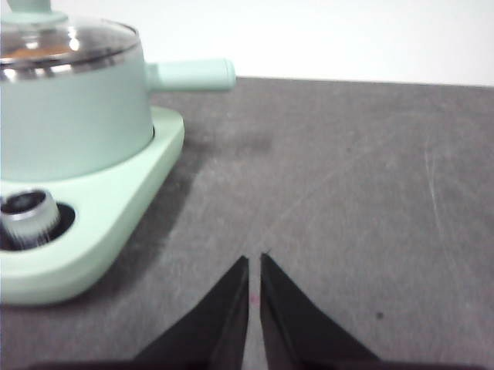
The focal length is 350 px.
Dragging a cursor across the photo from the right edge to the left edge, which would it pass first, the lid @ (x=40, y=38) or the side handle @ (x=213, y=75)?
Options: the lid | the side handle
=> the side handle
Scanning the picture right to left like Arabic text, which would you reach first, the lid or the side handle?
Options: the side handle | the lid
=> the side handle
